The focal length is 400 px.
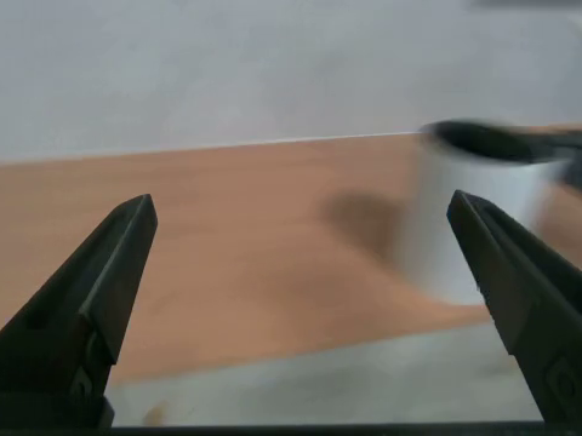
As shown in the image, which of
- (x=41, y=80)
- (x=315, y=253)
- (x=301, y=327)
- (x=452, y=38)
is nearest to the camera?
(x=301, y=327)

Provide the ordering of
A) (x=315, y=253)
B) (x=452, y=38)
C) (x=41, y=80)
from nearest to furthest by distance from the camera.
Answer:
(x=315, y=253) < (x=41, y=80) < (x=452, y=38)

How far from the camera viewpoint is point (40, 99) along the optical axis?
0.761 meters

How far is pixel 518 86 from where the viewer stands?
1068 millimetres

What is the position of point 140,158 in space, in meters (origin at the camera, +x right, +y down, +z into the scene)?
(-0.327, -0.130, 0.847)

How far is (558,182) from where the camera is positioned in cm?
82.1

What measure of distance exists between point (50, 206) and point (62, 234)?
0.326ft

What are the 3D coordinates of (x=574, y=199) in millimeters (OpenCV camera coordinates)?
(540, -36, 773)

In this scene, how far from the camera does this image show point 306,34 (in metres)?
0.837

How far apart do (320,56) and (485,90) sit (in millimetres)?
472

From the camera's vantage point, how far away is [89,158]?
33.02 inches

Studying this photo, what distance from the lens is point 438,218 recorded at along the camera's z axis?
47.2cm

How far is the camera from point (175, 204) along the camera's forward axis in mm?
698

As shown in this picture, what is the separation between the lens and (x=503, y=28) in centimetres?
96.0

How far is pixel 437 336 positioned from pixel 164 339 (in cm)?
32.7

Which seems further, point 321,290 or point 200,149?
point 200,149

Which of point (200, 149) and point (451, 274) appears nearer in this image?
point (451, 274)

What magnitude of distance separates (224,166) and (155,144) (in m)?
0.183

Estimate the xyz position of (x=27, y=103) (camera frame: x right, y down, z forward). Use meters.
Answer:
(-0.520, -0.226, 0.759)

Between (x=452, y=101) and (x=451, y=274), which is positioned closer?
(x=451, y=274)

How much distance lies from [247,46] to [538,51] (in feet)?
2.458

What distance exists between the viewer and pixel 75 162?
2.675 ft

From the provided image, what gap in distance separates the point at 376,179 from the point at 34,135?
0.706 metres
